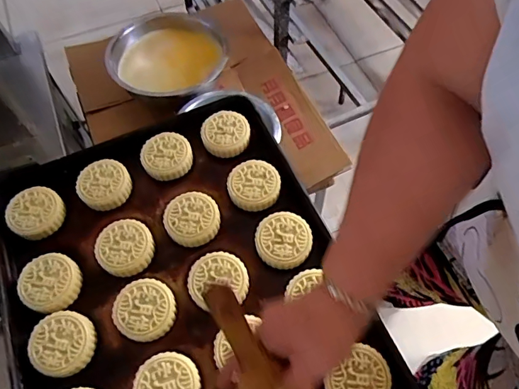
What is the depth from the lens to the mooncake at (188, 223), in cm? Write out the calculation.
Edge pixels: (162, 219), (221, 219)
Actual size across the view ≈ 7.8 cm
Size in the image = 221 - 162 = 59 px
Focal length ≈ 440 px
Depth = focal length · actual size / size in the image = 440 · 7.8 / 59 = 58.2 cm
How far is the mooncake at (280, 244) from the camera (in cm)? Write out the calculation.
Edge pixels: (283, 211), (283, 270)
Actual size across the view ≈ 7.6 cm
Size in the image = 270 - 211 = 59 px
Depth = focal length · actual size / size in the image = 440 · 7.6 / 59 = 56.7 cm
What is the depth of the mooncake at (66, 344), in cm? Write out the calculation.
Edge pixels: (27, 344), (97, 344)
Actual size across the view ≈ 8.1 cm
Size in the image = 97 - 27 = 70 px
Depth = focal length · actual size / size in the image = 440 · 8.1 / 70 = 50.9 cm
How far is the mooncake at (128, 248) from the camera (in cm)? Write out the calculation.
Edge pixels: (93, 248), (155, 248)
Actual size across the view ≈ 8.0 cm
Size in the image = 155 - 93 = 62 px
Depth = focal length · actual size / size in the image = 440 · 8.0 / 62 = 56.8 cm
